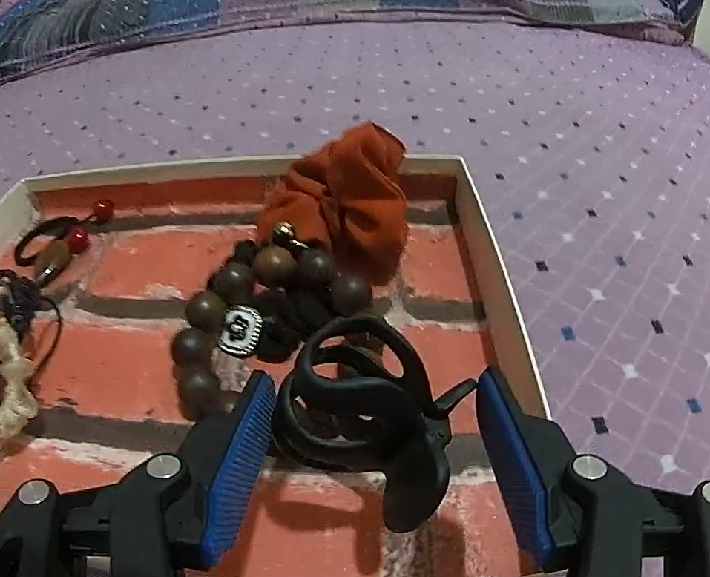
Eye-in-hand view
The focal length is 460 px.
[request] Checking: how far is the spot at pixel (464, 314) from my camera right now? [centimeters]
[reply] 21.9 cm.
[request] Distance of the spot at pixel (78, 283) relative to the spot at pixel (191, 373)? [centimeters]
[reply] About 12.6 cm apart.
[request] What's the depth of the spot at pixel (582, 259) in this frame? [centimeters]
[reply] Roughly 24.2 cm.
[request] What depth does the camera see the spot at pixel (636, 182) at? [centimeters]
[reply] Looks like 30.5 cm.
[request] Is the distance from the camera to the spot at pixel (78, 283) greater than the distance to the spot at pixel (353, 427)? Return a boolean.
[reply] true
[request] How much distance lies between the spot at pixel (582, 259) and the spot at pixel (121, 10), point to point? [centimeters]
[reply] I get 104.4 cm.
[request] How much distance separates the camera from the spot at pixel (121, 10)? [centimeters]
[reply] Maybe 78.8 cm.
